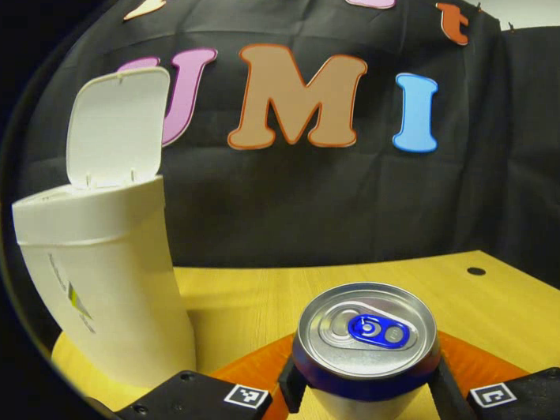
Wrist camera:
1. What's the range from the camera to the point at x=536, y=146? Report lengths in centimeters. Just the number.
45.2
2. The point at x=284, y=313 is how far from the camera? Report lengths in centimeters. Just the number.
40.4
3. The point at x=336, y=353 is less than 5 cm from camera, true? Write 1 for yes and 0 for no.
0
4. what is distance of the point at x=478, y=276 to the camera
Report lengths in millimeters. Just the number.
423
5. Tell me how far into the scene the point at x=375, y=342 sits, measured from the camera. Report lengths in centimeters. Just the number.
8.1
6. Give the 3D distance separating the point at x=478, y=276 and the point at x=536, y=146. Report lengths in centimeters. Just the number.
55.7
